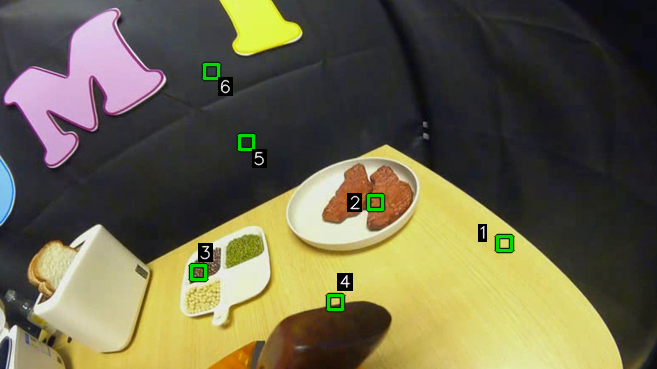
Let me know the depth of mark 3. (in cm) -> 38 cm
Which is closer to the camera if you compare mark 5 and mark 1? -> mark 1
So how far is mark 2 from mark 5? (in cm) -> 35 cm
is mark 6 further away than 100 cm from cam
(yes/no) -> no
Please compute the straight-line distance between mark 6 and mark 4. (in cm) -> 54 cm
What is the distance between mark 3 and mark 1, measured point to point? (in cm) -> 44 cm
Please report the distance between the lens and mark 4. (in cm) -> 27 cm
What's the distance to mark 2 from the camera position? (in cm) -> 38 cm
